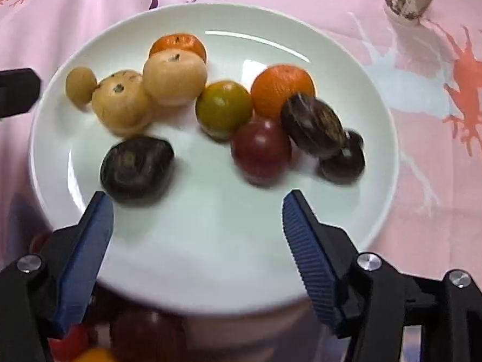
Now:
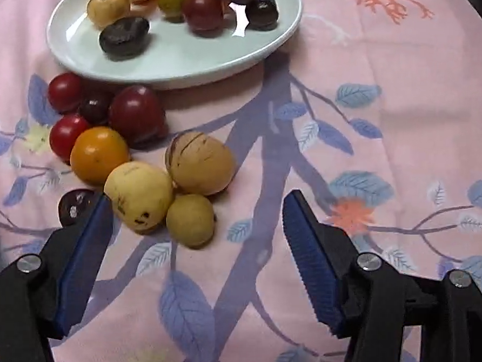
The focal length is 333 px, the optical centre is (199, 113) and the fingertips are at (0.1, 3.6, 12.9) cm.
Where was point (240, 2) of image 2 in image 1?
[320, 155]
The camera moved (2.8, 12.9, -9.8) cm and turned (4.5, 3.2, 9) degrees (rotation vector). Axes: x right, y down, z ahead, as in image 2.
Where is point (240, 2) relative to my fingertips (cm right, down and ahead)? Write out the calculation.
In image 1: (320, 155)
Lens distortion: small
Without the rotation = (320, 155) rotated by (-4.5, -3.2, -9) degrees = (308, 163)
Parallax in y = 163 − 2 = 161 px
Pixels from centre = 163 − 113 = 50 px
Depth = (focal length × move down − pixels from centre × move ahead) ÷ parallax = (333 × 12.9 − 50 × (-9.8)) ÷ 161 = (4295.7 − (-490)) ÷ 161 = 4785.7 ÷ 161 = 29.7 cm
Right of the camera ≈ 3.8 cm
Down from the camera ≈ -10.3 cm
From the fingertips = (right, down, depth) − fingertips = (3.8, -10.3, 29.7) − (0.1, 3.6, 12.9) = (3.7, -13.9, 16.8) cm
Between the fingers? no
